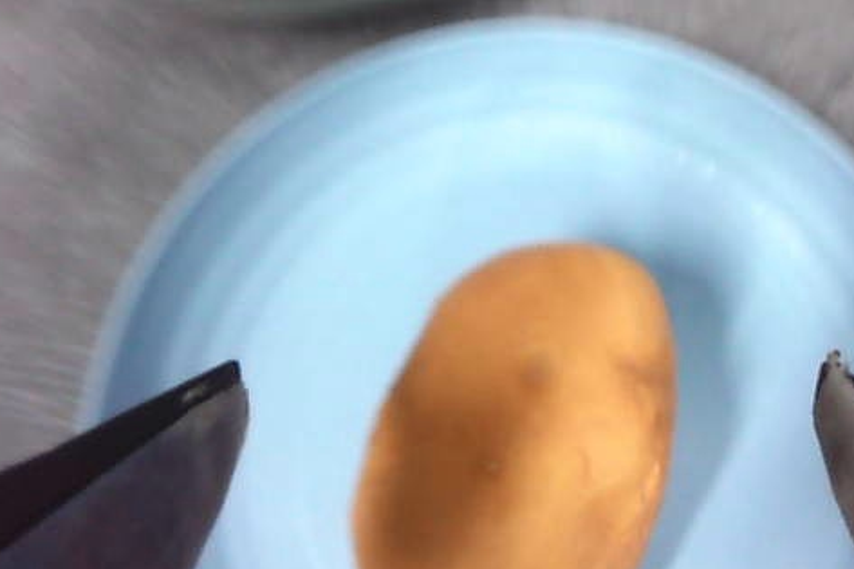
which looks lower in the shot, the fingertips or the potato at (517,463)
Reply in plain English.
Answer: The potato at (517,463) is lower in the shot.
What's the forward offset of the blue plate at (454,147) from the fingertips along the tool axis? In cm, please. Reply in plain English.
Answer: The remaining forward travel before the fingers are even with the blue plate at (454,147) is 9.4cm.
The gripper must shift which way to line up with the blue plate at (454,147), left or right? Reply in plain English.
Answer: The side of the gripper that the blue plate at (454,147) is on is the left.
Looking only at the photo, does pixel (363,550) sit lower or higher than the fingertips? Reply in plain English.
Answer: In the photo, pixel (363,550) appears lower than the fingertips.
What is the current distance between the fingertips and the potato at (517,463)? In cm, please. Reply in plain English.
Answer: Right now, the potato at (517,463) is 2.0cm from the gripper tips.
